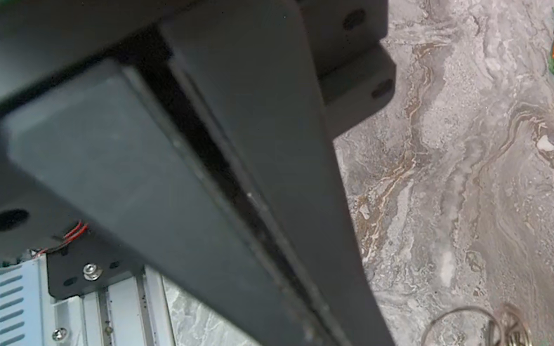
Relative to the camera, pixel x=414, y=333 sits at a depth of 0.368 m.
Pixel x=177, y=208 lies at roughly 0.079 m from the camera.
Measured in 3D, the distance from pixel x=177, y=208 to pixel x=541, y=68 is 0.558 m.
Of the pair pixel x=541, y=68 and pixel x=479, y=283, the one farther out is pixel x=541, y=68.
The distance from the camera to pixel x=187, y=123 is 0.086 m.
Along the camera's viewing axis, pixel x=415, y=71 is 0.551 m out.
